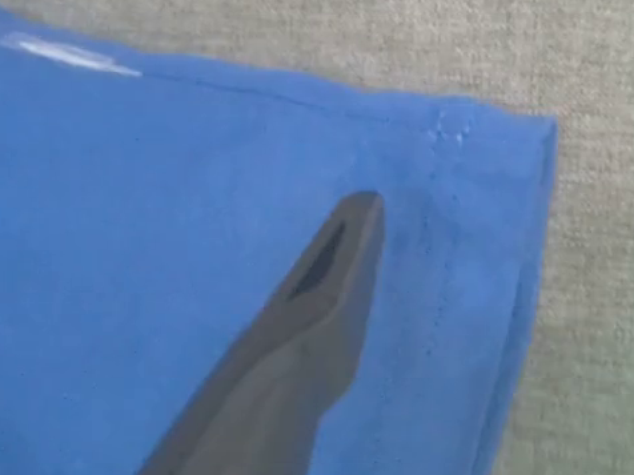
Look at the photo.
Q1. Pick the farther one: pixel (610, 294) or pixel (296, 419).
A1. Pixel (610, 294)

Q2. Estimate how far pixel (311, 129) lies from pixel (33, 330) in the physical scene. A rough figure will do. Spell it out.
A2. Seven centimetres

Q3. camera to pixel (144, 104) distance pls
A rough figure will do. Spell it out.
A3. Thirteen centimetres

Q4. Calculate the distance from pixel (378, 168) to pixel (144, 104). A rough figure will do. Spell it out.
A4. Five centimetres

